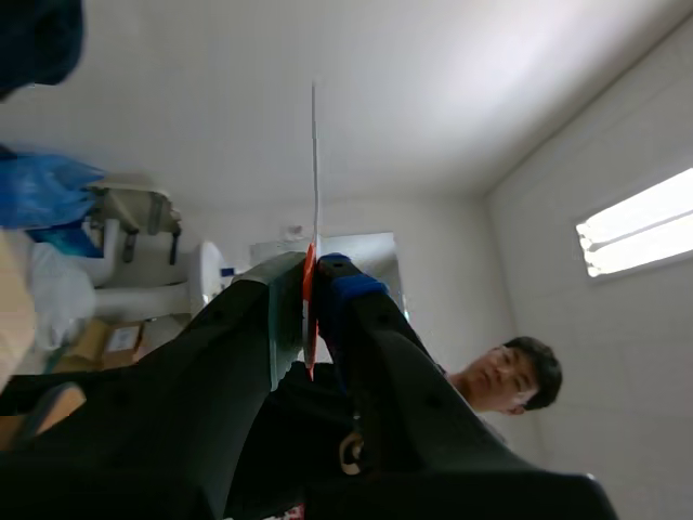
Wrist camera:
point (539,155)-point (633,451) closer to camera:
point (633,451)
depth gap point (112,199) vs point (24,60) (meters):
1.41
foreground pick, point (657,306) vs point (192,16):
point (192,16)
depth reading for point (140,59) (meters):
1.26
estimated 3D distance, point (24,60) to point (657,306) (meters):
1.97
